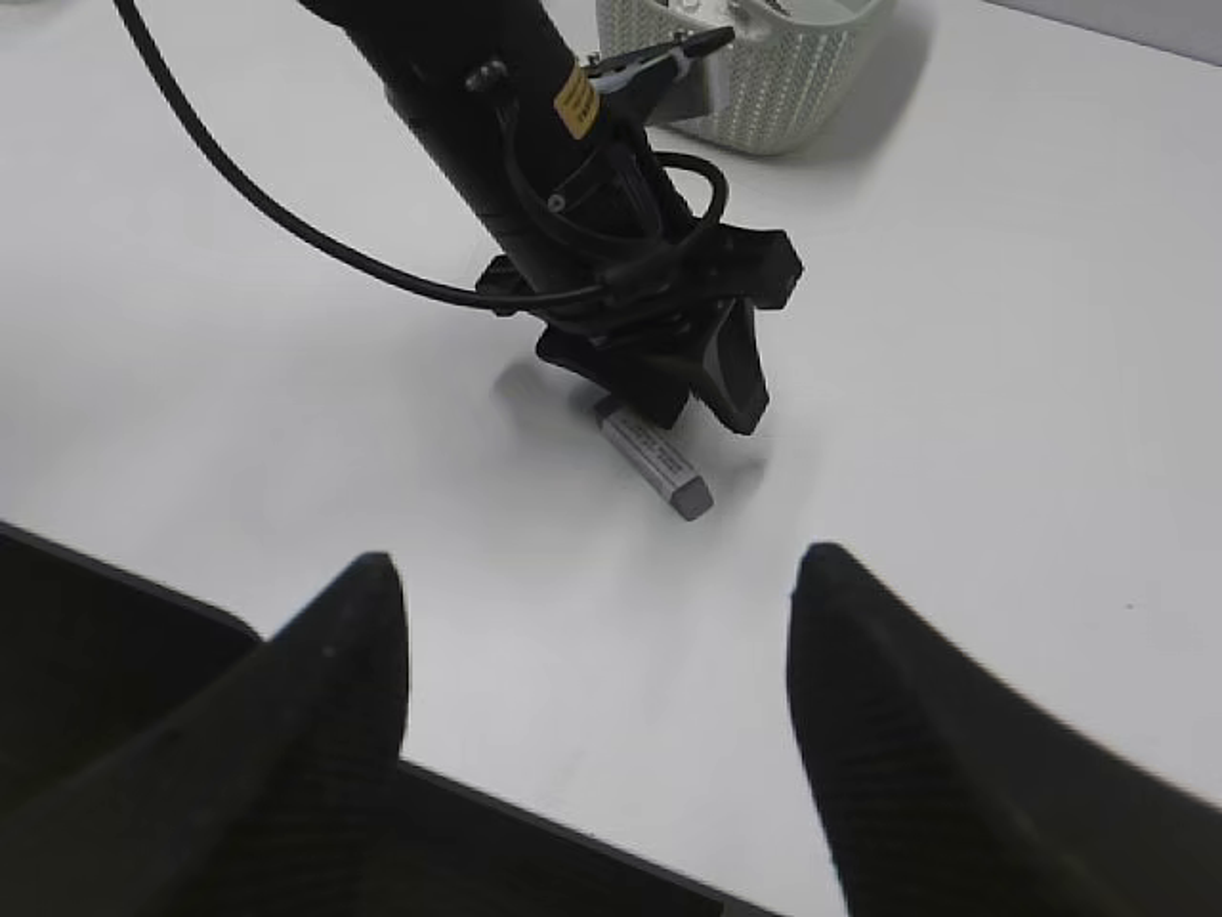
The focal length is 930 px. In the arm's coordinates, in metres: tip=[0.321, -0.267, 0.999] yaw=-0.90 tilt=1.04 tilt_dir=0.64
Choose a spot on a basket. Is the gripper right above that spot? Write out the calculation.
Basket: pixel (799, 52)
Spot straight below the gripper: (560, 903)
Error right in the image ≈ 0.105 m
Error up in the image ≈ 0.352 m
Image right, in the arm's axes = (cos(yaw), sin(yaw)) = (cos(-0.90), sin(-0.90)) = (0.622, -0.783)
Image up, in the arm's axes = (-sin(yaw), cos(yaw)) = (0.783, 0.622)
Move = error right · image right + error up · image up = 0.105 · (0.622, -0.783) + 0.352 · (0.783, 0.622) = (0.341, 0.137) m
New position = tip + move = (0.321, -0.267) + (0.341, 0.137) = (0.662, -0.130) m
Distance to move = √(0.341² + 0.137²) = 0.367 m
Lined up (within 0.02 m)? 0.367 ≥ 0.02, so no
